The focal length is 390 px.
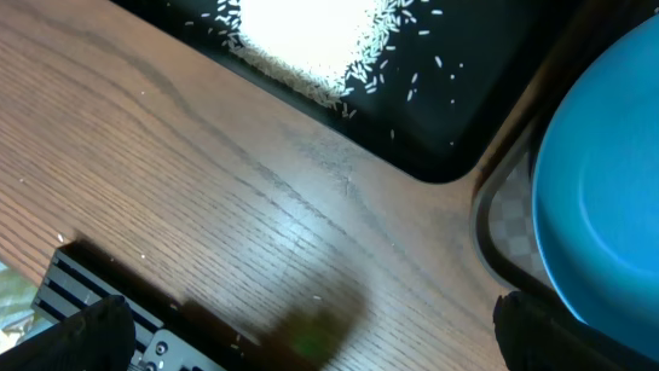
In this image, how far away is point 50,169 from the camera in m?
0.309

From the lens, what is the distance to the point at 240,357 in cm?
30.1

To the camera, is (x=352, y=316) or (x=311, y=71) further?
(x=352, y=316)

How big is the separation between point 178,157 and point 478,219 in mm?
217

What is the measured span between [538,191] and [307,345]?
19.1cm

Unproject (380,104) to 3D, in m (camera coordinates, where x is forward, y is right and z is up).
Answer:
(0.260, 0.033, 0.054)

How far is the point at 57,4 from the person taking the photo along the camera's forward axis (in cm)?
28.8

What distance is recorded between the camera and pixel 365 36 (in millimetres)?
255

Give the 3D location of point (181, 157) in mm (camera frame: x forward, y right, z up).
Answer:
(290, -111, 21)

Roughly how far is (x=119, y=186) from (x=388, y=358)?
0.243m

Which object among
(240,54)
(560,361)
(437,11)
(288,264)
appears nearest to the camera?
(560,361)

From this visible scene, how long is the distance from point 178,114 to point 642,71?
11.66 inches

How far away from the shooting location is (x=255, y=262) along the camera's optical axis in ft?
0.961

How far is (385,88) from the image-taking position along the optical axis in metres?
0.258

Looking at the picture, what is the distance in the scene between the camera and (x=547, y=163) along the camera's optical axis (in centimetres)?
23.6

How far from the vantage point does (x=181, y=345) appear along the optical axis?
0.281 meters

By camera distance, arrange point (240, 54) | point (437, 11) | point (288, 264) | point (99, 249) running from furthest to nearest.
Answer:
point (99, 249) → point (288, 264) → point (240, 54) → point (437, 11)

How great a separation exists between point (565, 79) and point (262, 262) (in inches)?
9.25

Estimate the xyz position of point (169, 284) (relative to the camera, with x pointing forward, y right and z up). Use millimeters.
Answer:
(307, -127, -79)

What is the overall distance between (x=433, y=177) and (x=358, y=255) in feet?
0.253

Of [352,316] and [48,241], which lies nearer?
[352,316]

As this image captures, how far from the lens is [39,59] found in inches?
11.67
